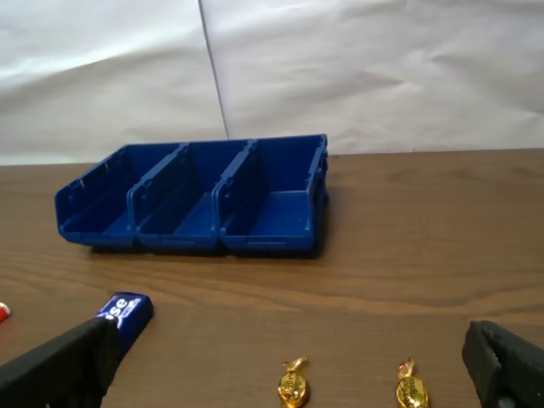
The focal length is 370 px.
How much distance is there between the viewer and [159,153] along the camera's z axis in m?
0.54

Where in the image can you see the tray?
[196,231]

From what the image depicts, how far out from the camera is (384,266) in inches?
14.25

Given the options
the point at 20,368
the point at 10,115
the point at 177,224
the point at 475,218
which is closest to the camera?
the point at 20,368

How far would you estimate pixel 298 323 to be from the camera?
0.32 m

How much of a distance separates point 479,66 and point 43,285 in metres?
0.61

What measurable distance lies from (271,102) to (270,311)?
0.36m

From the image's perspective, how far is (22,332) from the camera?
14.41 inches

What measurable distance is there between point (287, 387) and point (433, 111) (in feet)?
1.46

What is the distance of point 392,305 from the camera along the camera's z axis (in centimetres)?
31.8

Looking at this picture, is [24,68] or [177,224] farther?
[24,68]

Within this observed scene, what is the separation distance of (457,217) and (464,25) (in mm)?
258

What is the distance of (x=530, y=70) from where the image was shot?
47.4 cm

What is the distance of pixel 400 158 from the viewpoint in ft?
1.86

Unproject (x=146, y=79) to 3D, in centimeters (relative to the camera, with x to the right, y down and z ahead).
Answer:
(-20.6, -20.6, 63.0)

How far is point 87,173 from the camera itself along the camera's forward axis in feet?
1.55

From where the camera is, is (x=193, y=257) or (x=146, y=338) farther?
(x=193, y=257)

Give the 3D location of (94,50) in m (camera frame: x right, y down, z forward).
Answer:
(-0.291, -0.253, 0.630)
